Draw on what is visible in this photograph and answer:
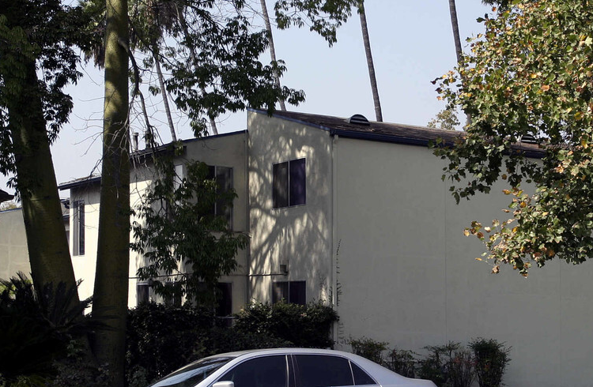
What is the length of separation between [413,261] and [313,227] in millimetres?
2649

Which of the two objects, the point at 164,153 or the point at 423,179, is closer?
the point at 164,153

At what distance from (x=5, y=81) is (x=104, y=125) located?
3489 mm

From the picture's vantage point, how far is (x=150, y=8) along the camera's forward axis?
2290 centimetres

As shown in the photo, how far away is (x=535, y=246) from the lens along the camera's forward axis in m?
15.2

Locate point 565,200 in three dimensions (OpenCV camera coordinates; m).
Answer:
(4.21, 0.10, 15.04)

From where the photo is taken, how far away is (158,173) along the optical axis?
69.6ft

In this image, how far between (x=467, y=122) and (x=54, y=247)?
8.20m

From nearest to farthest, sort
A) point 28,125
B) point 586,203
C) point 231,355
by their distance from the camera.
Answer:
point 231,355, point 586,203, point 28,125

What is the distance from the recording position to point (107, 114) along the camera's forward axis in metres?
19.8

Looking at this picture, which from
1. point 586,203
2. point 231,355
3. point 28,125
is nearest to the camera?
point 231,355

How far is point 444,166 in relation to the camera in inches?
969

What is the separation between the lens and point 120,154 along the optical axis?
64.5 feet

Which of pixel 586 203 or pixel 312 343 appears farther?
pixel 312 343

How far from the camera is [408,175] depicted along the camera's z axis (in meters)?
24.3

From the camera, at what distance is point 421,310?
78.9ft

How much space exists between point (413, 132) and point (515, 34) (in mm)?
10400

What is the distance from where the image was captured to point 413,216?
2423 centimetres

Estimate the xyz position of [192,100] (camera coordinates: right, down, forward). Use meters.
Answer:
(-2.11, -1.89, 20.16)

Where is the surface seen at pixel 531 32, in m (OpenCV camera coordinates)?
(3.77, -2.58, 15.51)

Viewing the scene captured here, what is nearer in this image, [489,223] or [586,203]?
[586,203]

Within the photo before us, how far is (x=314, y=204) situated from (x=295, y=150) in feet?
5.71

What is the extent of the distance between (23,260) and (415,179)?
2271 centimetres
